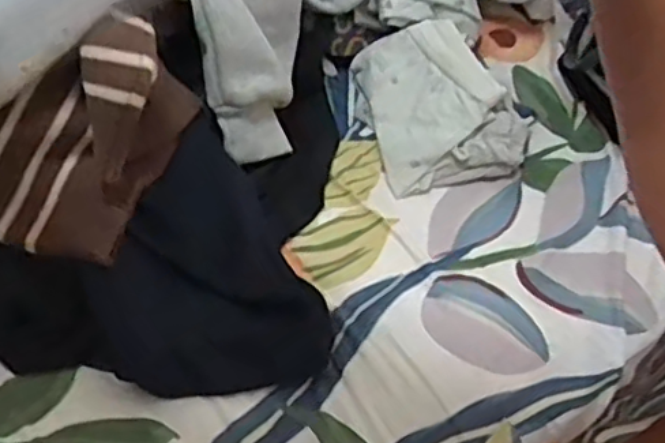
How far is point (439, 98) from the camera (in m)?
0.828
